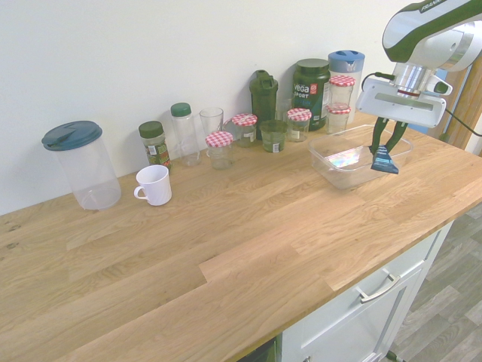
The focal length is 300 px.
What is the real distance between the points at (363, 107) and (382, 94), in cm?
5.0
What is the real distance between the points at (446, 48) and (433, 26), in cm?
9.1
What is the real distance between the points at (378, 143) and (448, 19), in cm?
34.2
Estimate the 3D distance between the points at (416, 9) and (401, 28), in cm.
3.4
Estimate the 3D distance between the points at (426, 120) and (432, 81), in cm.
9.6
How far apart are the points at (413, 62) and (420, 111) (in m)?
0.17
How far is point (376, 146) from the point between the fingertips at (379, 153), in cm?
2.8
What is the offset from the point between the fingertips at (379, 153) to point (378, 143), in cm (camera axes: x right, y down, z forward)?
-1.2, -2.3, -2.2
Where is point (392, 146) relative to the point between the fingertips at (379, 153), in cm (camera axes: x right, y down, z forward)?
2.2, -1.5, -2.3
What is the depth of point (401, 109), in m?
0.70
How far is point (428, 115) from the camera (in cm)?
70.2
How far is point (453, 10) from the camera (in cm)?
43.7
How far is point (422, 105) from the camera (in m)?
0.70
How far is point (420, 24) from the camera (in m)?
0.50
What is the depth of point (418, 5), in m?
0.51
